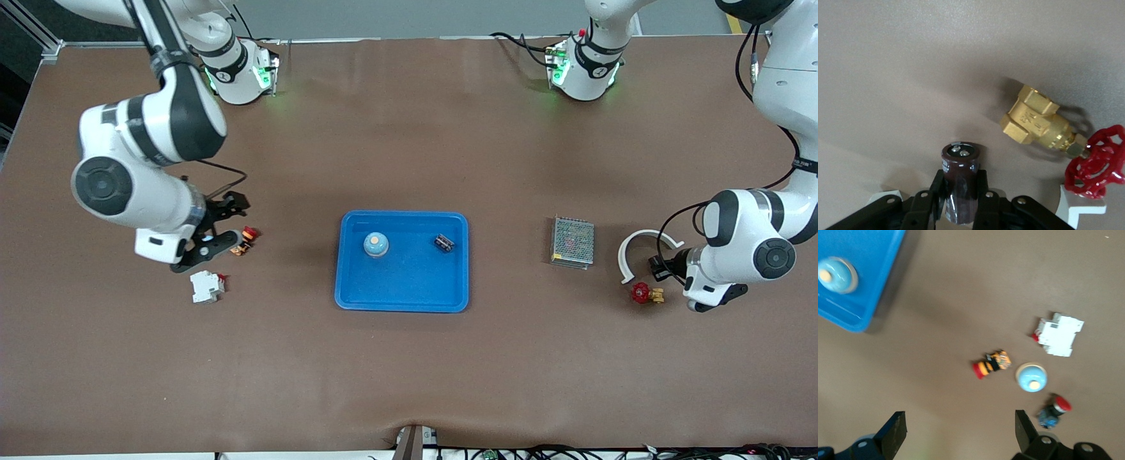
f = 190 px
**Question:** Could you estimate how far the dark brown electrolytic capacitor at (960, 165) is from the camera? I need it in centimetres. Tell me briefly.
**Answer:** Estimated at 13.2 cm.

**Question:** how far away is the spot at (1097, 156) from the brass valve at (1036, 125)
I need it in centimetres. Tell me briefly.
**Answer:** Around 3.8 cm.

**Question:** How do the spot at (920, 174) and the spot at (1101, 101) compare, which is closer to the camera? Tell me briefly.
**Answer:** Closer: the spot at (1101, 101)

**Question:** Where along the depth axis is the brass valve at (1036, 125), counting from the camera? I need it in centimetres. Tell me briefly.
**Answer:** Close to 12.0 cm.

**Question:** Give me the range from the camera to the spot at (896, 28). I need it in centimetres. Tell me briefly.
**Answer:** About 13.4 cm from the camera.

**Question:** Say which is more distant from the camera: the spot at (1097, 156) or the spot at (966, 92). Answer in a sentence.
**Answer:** The farther one is the spot at (966, 92).

